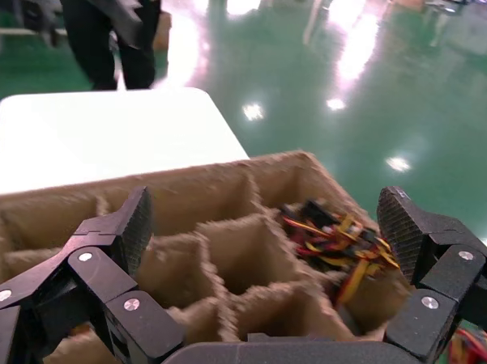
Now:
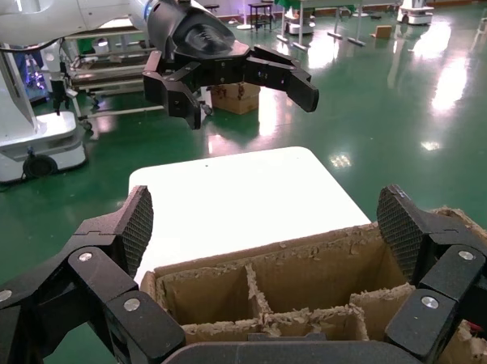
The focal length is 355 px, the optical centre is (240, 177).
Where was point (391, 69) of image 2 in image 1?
[307, 25]
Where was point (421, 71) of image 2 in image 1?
[333, 31]
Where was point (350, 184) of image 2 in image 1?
[256, 134]
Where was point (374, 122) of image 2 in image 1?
[284, 76]
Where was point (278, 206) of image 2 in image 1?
[167, 146]
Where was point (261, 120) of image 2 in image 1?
[169, 59]
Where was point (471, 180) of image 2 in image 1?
[359, 138]
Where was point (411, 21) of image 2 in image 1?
out of view
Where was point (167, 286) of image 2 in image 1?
[8, 215]
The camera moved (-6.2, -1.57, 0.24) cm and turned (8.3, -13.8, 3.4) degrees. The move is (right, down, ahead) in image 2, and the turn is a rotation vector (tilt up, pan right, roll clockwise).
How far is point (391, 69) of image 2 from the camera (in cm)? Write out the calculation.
In image 1: (307, 25)
Lens distortion: small
Without the rotation = (307, 25) rotated by (-8.3, 13.8, -3.4) degrees = (387, 68)
Shift in x = 387 - 391 = -4 px, too small to triangulate
Depth by eye ≈ 410.5 cm
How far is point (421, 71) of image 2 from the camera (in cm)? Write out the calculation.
In image 1: (333, 31)
Lens distortion: small
Without the rotation = (333, 31) rotated by (-8.3, 13.8, -3.4) degrees = (417, 70)
Shift in x = 417 - 421 = -4 px, too small to triangulate
Depth by eye ≈ 399.0 cm
